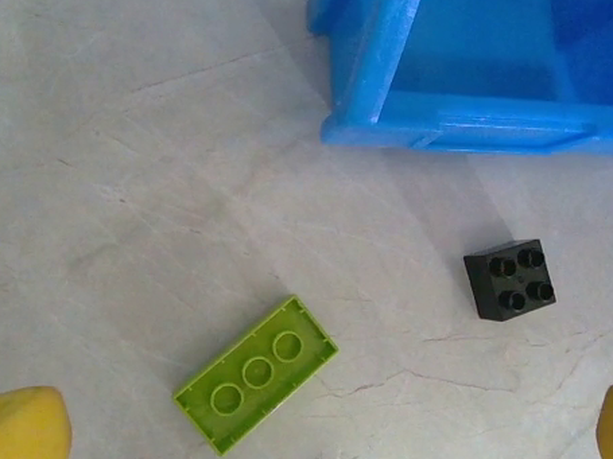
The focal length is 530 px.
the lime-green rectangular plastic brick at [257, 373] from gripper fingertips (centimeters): 13
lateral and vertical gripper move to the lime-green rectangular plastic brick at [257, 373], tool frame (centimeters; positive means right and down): [-3, 8]
